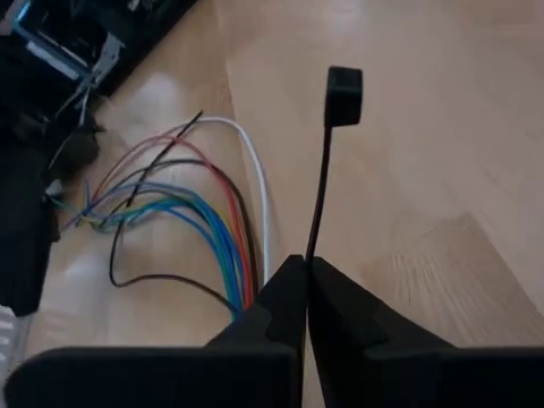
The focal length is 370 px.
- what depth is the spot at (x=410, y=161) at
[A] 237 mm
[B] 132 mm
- B
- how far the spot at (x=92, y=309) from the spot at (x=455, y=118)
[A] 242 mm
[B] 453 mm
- A
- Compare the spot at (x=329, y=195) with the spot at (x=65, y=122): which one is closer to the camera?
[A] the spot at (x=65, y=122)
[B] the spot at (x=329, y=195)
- B
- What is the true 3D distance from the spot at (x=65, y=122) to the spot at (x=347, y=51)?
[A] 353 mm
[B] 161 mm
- A
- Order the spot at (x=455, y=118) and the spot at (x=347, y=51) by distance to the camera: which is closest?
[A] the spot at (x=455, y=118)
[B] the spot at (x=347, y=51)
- A
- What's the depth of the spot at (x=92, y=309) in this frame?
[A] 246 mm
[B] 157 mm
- A
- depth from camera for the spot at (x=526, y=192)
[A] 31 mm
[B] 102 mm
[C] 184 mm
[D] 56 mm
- B
